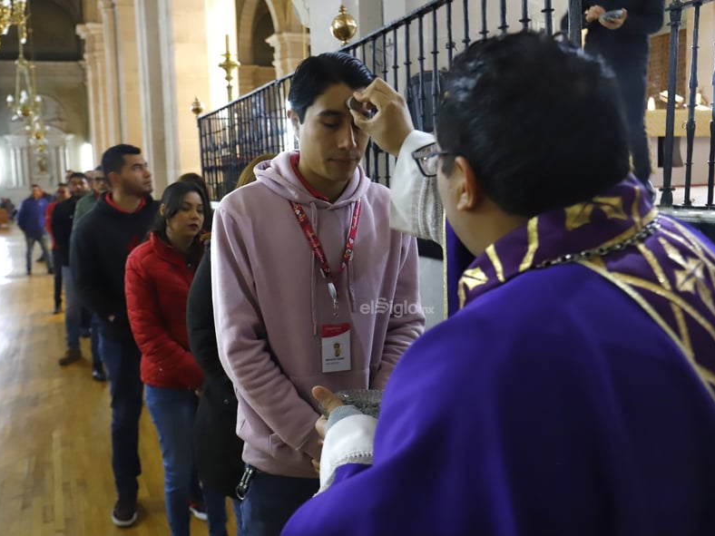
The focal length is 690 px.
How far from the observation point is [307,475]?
166cm

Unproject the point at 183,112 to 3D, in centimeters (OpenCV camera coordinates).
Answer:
(-248, -223, 988)

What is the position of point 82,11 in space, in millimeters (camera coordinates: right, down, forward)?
(-11877, -11075, 29875)

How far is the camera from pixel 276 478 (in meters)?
1.67

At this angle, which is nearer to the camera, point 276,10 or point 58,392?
point 58,392

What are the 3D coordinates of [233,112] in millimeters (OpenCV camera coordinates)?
(-1435, -1808, 8024)

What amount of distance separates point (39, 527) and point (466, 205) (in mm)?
3399

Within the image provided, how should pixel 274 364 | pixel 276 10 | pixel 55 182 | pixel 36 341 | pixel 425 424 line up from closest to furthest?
1. pixel 425 424
2. pixel 274 364
3. pixel 36 341
4. pixel 276 10
5. pixel 55 182

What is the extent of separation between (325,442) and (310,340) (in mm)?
550

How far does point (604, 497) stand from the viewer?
76 cm

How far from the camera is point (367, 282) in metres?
1.69

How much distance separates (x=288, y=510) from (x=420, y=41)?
8.60 feet

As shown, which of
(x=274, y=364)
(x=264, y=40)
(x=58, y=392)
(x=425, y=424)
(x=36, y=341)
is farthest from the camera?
(x=264, y=40)

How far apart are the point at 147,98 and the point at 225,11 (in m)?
1.96

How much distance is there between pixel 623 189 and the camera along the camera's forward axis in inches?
33.3

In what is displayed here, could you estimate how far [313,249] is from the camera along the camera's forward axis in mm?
1634

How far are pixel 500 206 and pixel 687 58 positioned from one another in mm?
12146

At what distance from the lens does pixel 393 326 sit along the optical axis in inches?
72.4

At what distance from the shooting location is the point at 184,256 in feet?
10.1

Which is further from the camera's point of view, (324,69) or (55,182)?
(55,182)

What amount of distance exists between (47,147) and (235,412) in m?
32.2

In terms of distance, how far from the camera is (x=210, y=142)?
29.5ft

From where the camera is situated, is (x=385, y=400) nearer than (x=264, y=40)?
Yes
